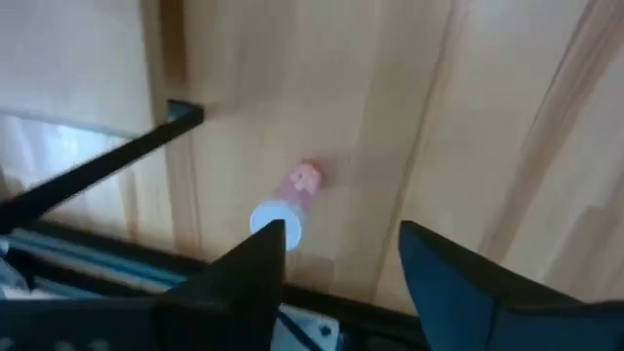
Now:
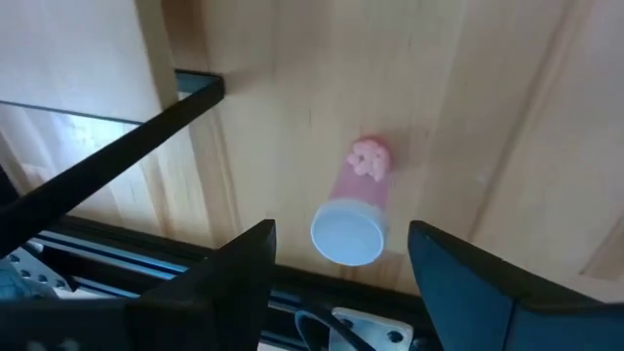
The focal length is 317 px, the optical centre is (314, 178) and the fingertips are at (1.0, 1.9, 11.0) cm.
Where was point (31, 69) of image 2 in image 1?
[45, 84]
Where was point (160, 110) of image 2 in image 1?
[152, 127]
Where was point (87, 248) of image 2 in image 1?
[56, 248]
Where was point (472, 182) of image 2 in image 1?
[383, 200]
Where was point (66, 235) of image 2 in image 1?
[37, 235]
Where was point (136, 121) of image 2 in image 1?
[128, 134]
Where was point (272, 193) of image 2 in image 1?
[230, 204]
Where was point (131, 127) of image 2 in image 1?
[117, 140]
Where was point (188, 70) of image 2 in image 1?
[176, 100]
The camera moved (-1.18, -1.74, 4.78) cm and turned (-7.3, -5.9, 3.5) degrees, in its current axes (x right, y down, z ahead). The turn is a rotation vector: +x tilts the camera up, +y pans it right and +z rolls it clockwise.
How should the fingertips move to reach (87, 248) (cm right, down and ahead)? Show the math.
Same point in image 1: (56, 248)
Lens distortion: small
Corrected for the turn = (56, 248) rotated by (7.3, 5.9, -3.5) degrees = (114, 216)
Disparity in y = 216 − 248 = -32 px
Pixels from centre = 216 − 178 = 38 px
Depth = (focal length × move down − pixels from centre × move ahead) / disparity = (317 × (-1.74) − 38 × 4.78) / (-32) = (-551.58 − 181.64) / (-32) = -733.22 / (-32) = 22.9 cm
Right of the camera ≈ -16.7 cm
Down from the camera ≈ 5.1 cm
From the fingertips = (right, down, depth) − fingertips = (-16.7, 5.1, 22.9) − (1.0, 1.9, 11.0) = (-17.7, 3.2, 11.9) cm
Between the fingers? no
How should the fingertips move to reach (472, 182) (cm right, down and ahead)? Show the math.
Same point in image 1: (383, 200)
Lens distortion: small
Corrected for the turn = (383, 200) rotated by (7.3, 5.9, -3.5) degrees = (418, 154)
Disparity in x = 418 − 472 = -54 px
Pixels from centre = 418 − 314 = 104 px
Depth = (focal length × move right − pixels from centre × move ahead) / disparity = (317 × (-1.18) − 104 × 4.78) / (-54) = (-374.06 − 497.12) / (-54) = -871.18 / (-54) = 16.1 cm
Right of the camera = (x − centre x) × depth / focal length = (472 − 314) × 16.1 / 317 = 8.0 cm
Down from the camera = (y − centre y) × depth / focal length = (182 − 178) × 16.1 / 317 = 0.2 cm
From the fingertips = (right, down, depth) − fingertips = (8.0, 0.2, 16.1) − (1.0, 1.9, 11.0) = (7.0, -1.7, 5.1) cm
Between the fingers? no
